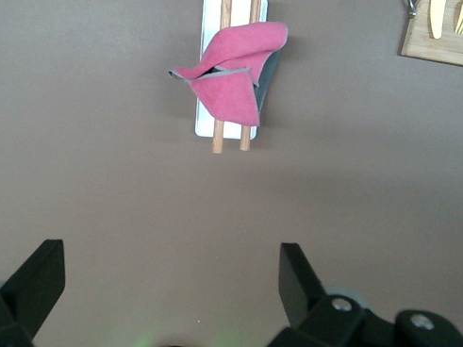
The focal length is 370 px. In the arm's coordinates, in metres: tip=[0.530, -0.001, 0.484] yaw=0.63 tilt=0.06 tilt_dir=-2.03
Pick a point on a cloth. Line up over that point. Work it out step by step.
Cloth: pixel (231, 68)
Going straight down, the gripper lands at: (205, 129)
Error right in the picture ≈ 0.042 m
Error up in the picture ≈ 0.098 m
Picture right, in the arm's axes = (cos(yaw), sin(yaw)) = (cos(0.63), sin(0.63)) = (0.808, 0.589)
Picture up, in the arm's axes = (-sin(yaw), cos(yaw)) = (-0.589, 0.808)
Move = error right × picture right + error up × picture up = 0.042 × (0.808, 0.589) + 0.098 × (-0.589, 0.808) = (-0.024, 0.104) m
Target = tip + move = (0.530, -0.001) + (-0.024, 0.104) = (0.506, 0.103) m
Distance to move = √((-0.024)² + 0.104²) = 0.107 m
Lined up before the move (within 0.02 m)? 0.107 ≥ 0.02, so no
